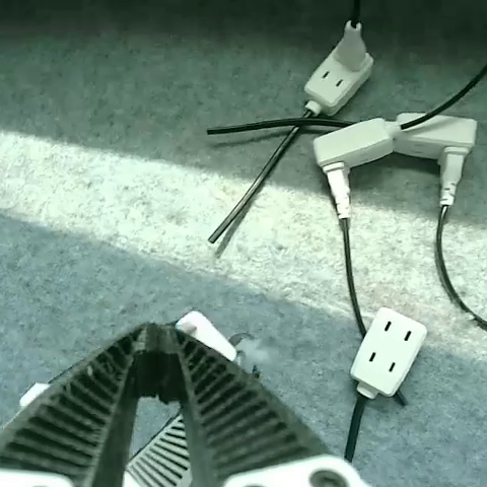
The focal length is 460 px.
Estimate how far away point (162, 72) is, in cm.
36.9
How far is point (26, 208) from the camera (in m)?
0.368
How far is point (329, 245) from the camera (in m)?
0.315
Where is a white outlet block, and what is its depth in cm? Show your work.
Position in the image: (387, 352)
Edges: (370, 387), (406, 317)
Apparent size = sqrt((406 - 370)^2 + (387 - 317)^2) = 79 px
Physical size: about 4.9 cm
Distance = focal length * physical size / apparent size = 460 * 4.9 / 79 = 28.5 cm
